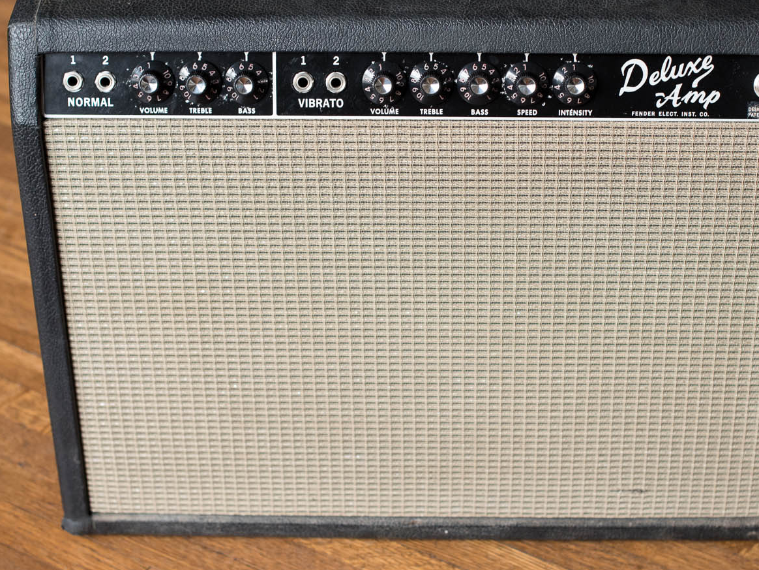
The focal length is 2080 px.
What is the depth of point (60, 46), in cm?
145.0
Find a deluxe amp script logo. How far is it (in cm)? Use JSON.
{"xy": [668, 76], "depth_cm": 145.7}
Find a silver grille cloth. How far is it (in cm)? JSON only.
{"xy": [428, 316], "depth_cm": 154.0}
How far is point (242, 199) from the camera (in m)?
1.494
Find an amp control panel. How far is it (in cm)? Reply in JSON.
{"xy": [427, 85], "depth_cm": 145.6}
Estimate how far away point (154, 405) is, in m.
1.587
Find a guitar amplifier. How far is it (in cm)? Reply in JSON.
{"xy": [426, 209], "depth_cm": 149.6}
